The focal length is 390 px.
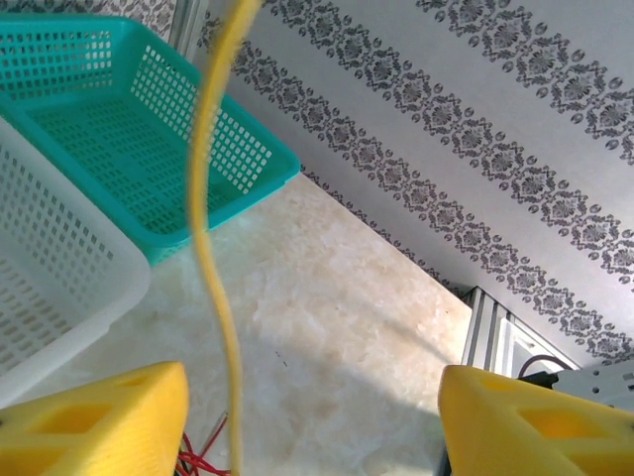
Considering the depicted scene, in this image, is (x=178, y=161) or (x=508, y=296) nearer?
(x=178, y=161)

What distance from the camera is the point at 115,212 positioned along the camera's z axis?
1.147 feet

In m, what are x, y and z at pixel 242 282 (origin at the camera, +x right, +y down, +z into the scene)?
(-0.086, 0.052, 0.494)

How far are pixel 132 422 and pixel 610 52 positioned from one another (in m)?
0.646

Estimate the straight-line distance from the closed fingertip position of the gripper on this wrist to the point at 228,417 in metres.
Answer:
0.330

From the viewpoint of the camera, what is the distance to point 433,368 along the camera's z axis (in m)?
0.549

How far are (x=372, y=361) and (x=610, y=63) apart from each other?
1.601 ft

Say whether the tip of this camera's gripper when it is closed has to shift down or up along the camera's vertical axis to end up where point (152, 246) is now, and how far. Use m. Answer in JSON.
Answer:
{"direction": "up", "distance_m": 0.030}

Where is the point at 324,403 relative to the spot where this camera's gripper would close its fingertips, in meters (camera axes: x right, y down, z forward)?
(0.015, 0.149, 0.347)

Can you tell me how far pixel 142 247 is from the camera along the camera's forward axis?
1.160 ft

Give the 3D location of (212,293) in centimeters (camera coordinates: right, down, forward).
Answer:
(-11.5, 6.0, 45.6)

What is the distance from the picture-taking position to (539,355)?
0.661 metres

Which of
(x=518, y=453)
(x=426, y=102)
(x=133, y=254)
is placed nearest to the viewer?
(x=518, y=453)

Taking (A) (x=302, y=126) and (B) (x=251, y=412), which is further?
(A) (x=302, y=126)

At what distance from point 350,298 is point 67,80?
499 millimetres

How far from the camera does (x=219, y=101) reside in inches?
21.80

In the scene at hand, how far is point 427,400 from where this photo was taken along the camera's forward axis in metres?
0.509

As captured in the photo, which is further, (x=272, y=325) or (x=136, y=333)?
(x=272, y=325)

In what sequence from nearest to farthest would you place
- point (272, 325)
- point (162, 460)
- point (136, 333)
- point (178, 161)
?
point (162, 460)
point (136, 333)
point (272, 325)
point (178, 161)

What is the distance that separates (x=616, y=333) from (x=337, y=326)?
507 mm

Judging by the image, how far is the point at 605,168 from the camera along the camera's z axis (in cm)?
55.0

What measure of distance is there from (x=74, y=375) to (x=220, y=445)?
14.7 centimetres

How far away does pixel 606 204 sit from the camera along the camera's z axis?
57.1 cm

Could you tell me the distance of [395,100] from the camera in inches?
25.03

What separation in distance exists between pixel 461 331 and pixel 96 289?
528 mm

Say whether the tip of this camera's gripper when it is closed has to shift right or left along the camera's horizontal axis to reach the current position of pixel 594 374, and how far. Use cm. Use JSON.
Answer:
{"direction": "right", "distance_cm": 27.6}

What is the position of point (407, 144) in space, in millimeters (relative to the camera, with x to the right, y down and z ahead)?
(165, -165, 662)
